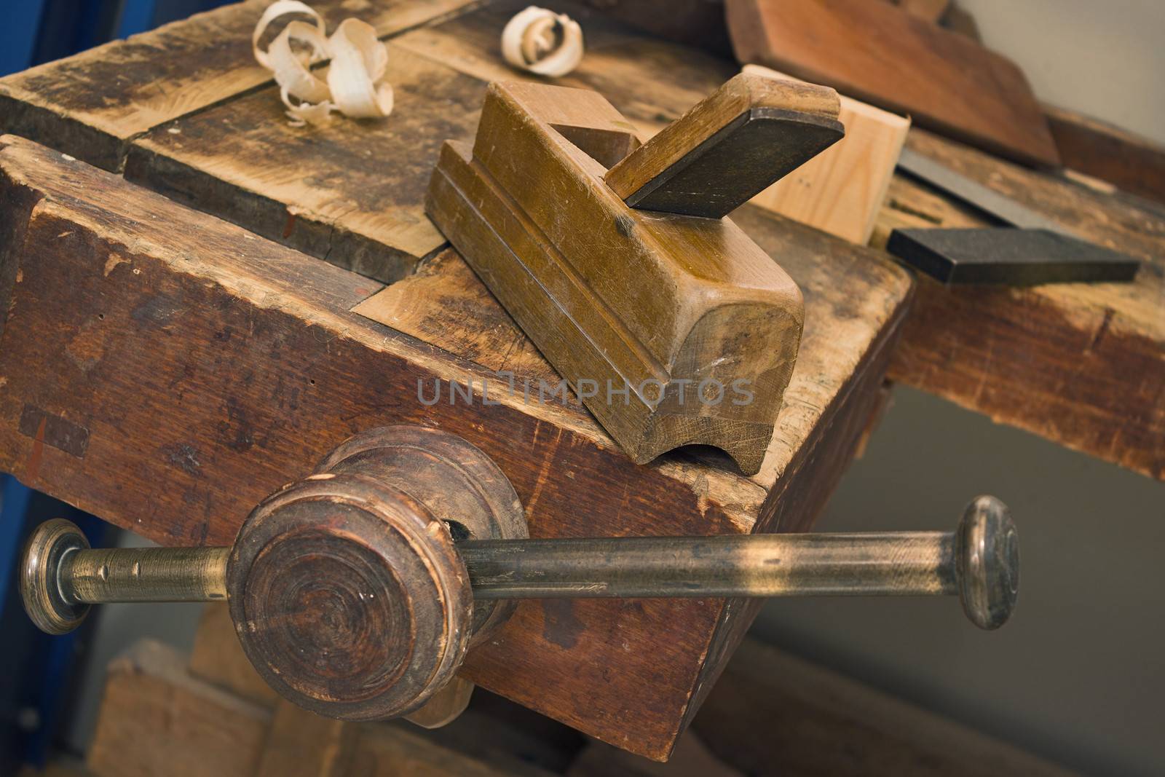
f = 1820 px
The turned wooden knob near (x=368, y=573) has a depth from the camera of 73 cm.
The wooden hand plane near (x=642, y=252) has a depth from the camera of 78 cm.
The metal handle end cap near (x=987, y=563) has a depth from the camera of 67 cm.
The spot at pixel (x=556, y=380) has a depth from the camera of 84 cm.
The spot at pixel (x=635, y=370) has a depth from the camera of 79 cm.
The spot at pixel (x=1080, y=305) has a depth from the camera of 111 cm.
